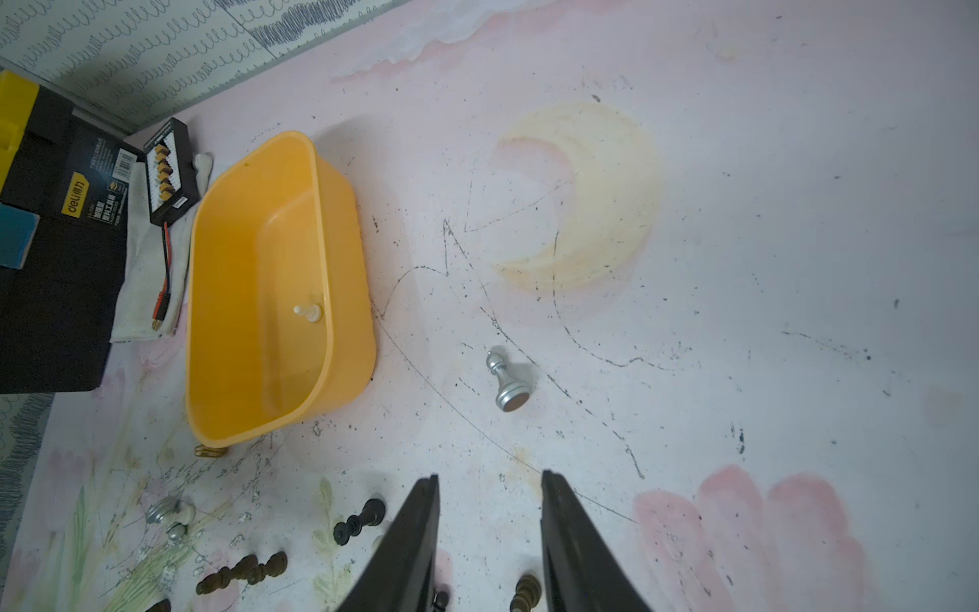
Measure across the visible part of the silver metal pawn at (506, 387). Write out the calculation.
Actual span ≈ 3.7 cm
Edge pixels: (486, 365), (522, 405)
Apparent span = sqrt((522 - 486)^2 + (405 - 365)^2) = 54 px
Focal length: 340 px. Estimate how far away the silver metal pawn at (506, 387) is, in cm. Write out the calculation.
Depth = focal length * actual span / apparent span = 340 * 3.7 / 54 = 23.3 cm
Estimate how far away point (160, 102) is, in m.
0.582
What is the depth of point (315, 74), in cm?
43.1
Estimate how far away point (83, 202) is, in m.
0.449
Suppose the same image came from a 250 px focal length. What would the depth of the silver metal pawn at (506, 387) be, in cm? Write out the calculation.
Depth = focal length * actual span / apparent span = 250 * 3.7 / 54 = 17.1 cm
